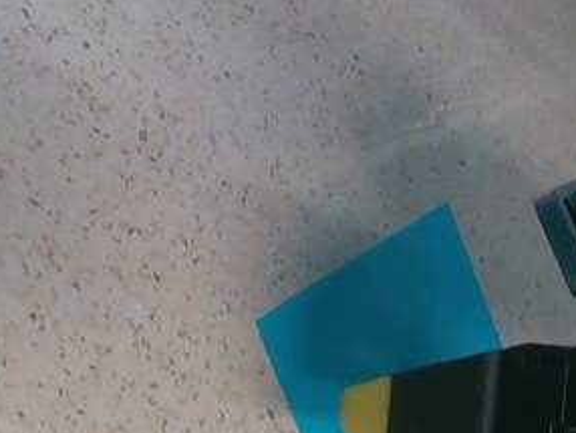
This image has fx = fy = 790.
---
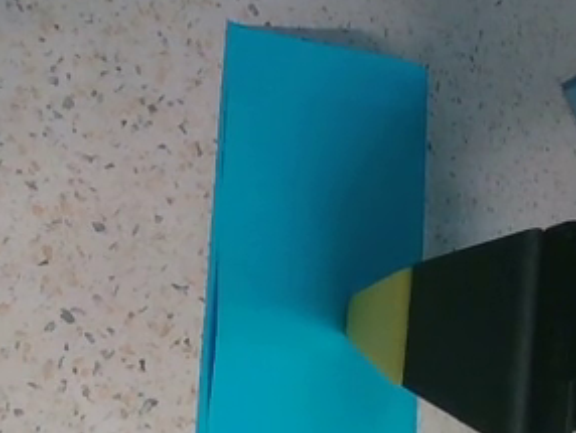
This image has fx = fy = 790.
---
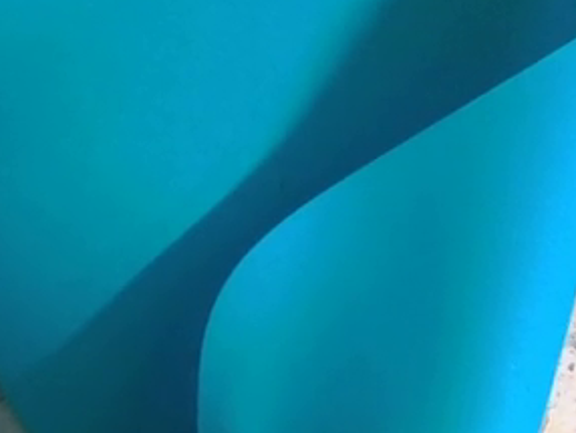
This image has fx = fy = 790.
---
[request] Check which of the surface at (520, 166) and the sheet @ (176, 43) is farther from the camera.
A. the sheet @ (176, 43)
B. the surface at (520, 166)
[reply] B.
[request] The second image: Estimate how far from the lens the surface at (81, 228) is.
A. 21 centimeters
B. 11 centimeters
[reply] A.
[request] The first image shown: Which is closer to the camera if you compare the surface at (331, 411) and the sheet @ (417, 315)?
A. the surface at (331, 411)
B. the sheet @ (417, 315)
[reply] A.
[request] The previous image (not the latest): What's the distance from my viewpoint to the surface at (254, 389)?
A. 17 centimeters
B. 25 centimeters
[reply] B.
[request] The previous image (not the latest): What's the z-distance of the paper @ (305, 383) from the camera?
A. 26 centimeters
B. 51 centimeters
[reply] A.
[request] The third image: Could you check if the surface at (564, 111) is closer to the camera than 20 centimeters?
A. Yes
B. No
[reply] A.
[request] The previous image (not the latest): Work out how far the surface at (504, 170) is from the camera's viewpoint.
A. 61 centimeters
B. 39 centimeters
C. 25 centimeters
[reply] B.
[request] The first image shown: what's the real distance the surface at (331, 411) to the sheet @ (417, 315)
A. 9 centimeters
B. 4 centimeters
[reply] A.
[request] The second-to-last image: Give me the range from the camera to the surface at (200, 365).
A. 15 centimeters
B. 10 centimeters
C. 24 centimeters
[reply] C.
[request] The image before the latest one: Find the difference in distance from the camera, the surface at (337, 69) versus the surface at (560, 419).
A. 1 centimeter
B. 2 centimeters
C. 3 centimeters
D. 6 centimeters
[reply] D.
